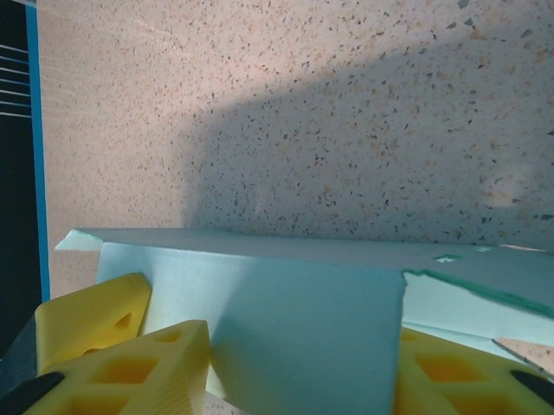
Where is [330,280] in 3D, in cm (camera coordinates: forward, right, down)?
(7.7, 1.2, 1.6)

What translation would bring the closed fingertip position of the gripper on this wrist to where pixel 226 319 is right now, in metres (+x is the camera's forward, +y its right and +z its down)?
(0.002, -0.016, -0.004)

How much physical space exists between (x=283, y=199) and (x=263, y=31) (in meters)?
0.110

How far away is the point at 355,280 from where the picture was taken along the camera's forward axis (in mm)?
73

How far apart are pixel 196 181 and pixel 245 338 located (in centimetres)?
20.4

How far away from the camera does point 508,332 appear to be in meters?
0.140

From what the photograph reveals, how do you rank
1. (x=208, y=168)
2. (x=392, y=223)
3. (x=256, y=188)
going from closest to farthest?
(x=392, y=223) → (x=256, y=188) → (x=208, y=168)

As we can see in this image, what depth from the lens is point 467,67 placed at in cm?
14.5

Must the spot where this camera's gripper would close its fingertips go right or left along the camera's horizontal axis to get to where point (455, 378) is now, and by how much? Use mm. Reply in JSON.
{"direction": "right", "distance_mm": 36}

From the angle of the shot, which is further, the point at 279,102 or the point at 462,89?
the point at 279,102

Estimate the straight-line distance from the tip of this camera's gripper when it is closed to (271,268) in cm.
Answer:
2.0

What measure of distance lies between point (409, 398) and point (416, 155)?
0.125 meters

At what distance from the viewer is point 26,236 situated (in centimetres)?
60.4

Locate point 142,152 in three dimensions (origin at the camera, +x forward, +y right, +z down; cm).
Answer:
(33.0, -13.3, -5.7)

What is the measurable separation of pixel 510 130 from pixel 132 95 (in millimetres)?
323

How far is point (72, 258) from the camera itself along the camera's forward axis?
0.479 meters

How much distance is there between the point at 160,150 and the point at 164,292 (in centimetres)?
22.0

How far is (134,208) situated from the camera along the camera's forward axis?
0.348 metres

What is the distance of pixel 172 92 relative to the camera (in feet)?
0.953

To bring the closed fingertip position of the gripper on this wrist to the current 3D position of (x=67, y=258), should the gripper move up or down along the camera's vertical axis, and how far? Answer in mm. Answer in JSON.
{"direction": "down", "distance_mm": 35}

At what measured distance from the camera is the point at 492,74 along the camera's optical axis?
139 mm

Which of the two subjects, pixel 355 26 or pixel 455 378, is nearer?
pixel 455 378

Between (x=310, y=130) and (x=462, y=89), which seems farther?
(x=310, y=130)

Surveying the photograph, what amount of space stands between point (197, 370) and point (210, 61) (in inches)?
9.11

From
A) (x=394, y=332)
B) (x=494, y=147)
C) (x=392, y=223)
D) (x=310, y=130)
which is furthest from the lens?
(x=310, y=130)

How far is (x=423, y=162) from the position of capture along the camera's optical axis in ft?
0.522

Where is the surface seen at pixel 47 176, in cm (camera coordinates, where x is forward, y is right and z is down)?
(53.3, -36.7, -5.4)
